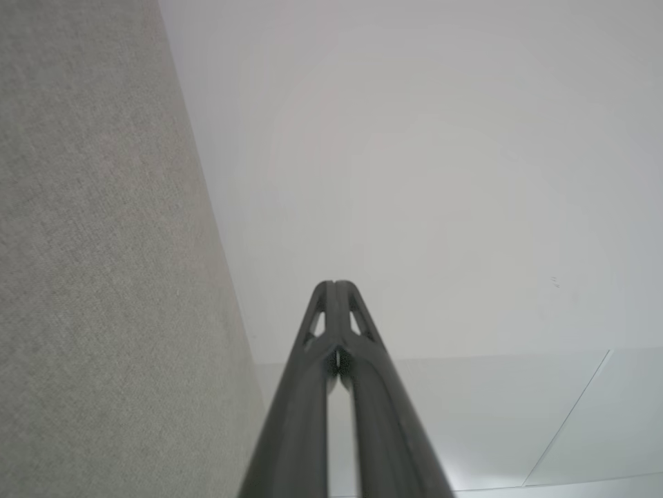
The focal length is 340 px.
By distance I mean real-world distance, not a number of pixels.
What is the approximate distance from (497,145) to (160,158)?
1.520 feet

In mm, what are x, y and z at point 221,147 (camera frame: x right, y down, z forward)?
(-178, -164, 544)

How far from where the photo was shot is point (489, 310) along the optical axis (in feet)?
2.246

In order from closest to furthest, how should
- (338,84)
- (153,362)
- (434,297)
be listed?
(153,362) → (338,84) → (434,297)

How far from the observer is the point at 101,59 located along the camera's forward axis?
211 millimetres

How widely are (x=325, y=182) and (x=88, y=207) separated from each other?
0.397m

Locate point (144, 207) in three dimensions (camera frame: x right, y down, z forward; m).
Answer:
(-0.138, -0.031, 0.249)

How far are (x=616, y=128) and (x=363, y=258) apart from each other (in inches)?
17.52

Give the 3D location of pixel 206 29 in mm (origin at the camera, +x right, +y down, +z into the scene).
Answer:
(-172, -302, 450)

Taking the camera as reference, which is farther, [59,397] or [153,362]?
[153,362]

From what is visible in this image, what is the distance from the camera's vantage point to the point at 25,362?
0.152 meters

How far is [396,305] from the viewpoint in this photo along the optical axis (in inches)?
27.29

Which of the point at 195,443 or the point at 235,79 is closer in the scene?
the point at 195,443

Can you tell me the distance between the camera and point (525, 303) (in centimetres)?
66.7

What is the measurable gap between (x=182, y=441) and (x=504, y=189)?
547 mm

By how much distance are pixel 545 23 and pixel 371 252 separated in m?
0.421

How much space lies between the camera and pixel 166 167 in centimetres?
28.5

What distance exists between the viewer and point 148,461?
0.237m

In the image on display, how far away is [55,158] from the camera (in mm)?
171

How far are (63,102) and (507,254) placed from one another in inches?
25.27

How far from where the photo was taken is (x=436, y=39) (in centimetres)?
43.8

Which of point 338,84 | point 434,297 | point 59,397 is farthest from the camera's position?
point 434,297

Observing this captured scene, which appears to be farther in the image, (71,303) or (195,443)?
(195,443)
